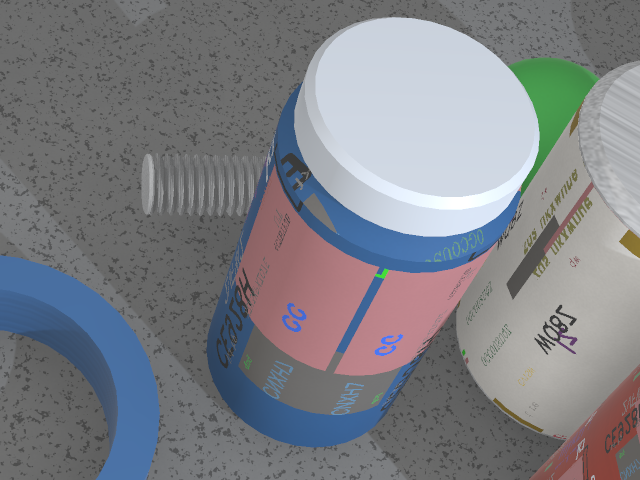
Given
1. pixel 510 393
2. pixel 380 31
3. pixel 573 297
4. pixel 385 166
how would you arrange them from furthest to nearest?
pixel 510 393 → pixel 573 297 → pixel 380 31 → pixel 385 166

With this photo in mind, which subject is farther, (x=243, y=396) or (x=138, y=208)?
(x=138, y=208)

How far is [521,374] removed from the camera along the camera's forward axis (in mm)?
379

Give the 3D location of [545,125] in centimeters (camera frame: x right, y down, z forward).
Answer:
(7.4, -3.8, 40.6)

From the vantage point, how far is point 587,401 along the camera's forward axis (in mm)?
374

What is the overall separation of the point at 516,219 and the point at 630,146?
0.052m

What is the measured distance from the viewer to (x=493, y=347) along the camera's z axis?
0.385 meters

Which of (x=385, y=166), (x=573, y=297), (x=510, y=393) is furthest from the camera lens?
(x=510, y=393)

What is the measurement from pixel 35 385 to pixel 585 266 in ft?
0.540

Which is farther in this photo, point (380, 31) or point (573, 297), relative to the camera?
point (573, 297)

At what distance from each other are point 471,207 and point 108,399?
0.137 metres

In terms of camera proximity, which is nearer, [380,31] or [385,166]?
[385,166]

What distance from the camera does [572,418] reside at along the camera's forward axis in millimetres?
384

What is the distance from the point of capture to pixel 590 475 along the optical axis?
1.057 ft

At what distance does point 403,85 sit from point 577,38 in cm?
24.2

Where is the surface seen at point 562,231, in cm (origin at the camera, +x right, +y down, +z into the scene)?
(6.7, -0.2, 33.9)

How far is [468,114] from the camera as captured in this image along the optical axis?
28.9 centimetres

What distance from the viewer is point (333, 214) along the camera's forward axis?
0.937ft

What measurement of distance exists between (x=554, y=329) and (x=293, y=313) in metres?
0.085

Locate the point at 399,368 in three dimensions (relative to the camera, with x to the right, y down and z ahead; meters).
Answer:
(0.022, 0.035, 0.339)

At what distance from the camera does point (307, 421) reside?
357 millimetres

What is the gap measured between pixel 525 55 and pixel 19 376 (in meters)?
0.244

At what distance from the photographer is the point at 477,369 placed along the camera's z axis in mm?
397
